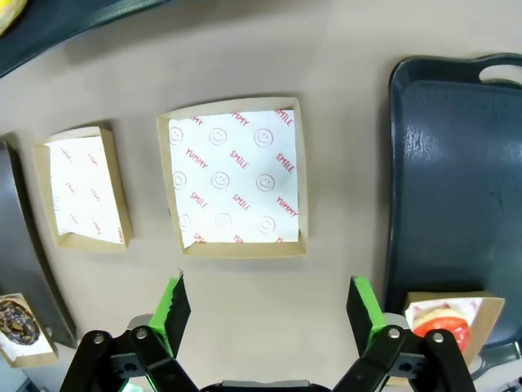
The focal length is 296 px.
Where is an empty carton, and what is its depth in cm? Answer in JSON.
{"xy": [237, 175], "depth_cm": 28.8}
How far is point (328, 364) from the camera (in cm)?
35.4
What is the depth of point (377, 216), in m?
0.28
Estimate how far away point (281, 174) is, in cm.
28.0
